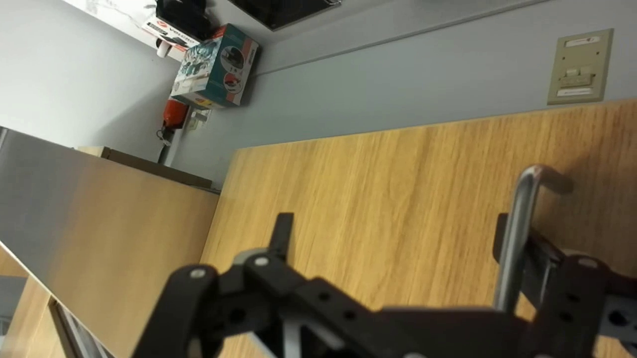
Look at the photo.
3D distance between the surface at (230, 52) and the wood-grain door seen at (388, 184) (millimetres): 1091
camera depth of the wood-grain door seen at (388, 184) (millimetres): 308
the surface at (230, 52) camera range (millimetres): 1241
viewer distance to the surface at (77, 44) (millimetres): 1501
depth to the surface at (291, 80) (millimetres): 1156
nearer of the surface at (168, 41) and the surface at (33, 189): surface at (33, 189)
